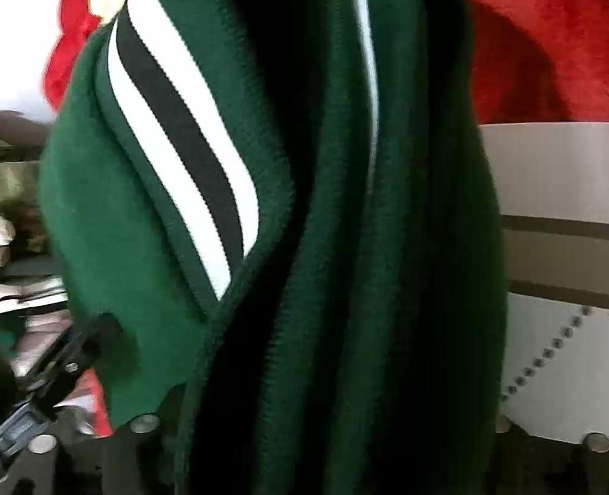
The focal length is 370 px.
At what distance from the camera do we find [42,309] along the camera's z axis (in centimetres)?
125.1

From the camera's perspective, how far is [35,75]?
820 millimetres

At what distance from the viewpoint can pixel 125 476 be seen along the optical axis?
59 millimetres

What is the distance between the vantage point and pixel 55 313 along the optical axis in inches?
51.84

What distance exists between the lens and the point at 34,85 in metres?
0.873

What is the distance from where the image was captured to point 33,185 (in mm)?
1095

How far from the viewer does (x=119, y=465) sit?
0.062 metres
